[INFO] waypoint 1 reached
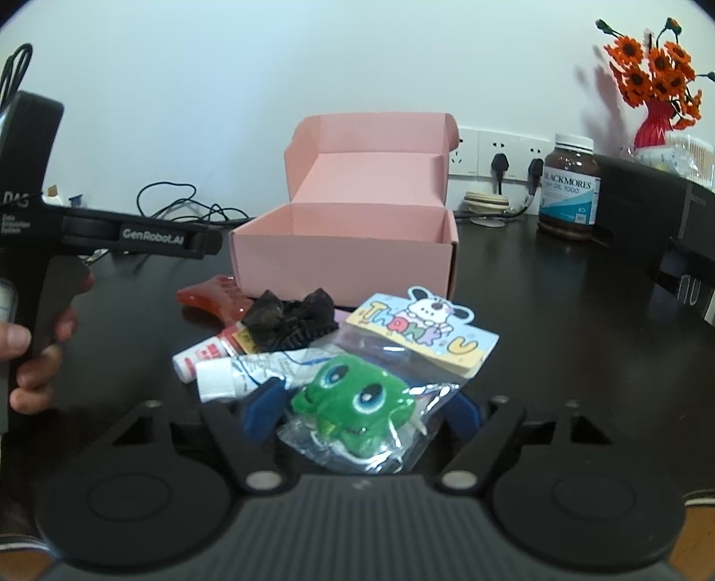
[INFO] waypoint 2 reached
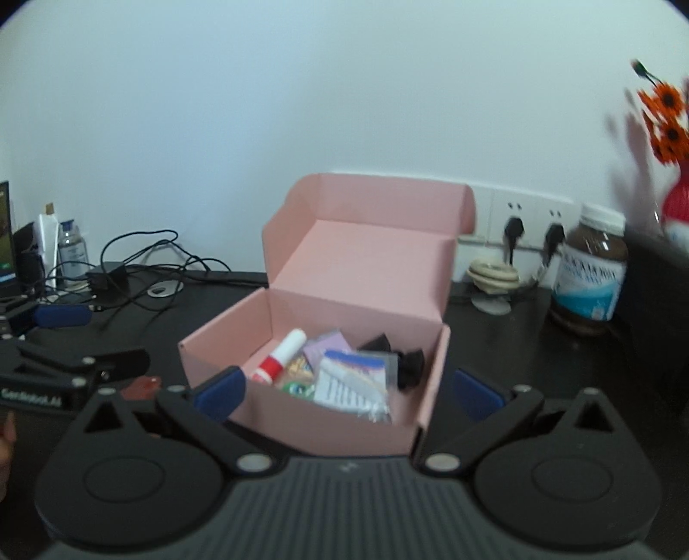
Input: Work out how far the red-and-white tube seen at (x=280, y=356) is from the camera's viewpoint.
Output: Roughly 25.0cm.
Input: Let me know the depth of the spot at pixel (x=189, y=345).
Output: Approximately 21.4cm.
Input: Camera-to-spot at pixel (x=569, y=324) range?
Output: About 33.9cm from the camera.
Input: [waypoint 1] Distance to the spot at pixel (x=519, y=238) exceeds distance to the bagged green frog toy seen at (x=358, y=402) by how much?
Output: That's about 31.4cm.
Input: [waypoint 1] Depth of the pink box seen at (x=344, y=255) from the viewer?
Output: The camera is 23.3cm from the pink box seen at (x=344, y=255).
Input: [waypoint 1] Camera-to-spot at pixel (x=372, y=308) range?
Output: It's about 15.4cm away.
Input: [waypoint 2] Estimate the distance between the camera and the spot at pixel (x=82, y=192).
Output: That's 48.5cm.
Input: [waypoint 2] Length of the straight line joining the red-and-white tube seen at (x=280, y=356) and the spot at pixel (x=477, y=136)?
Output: About 42.9cm.
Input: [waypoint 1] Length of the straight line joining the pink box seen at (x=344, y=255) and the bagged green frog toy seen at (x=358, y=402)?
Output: Roughly 13.7cm in a straight line.
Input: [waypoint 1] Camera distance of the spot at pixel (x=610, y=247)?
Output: Around 41.3cm.
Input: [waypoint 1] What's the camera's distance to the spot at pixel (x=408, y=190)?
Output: Roughly 33.5cm from the viewpoint.
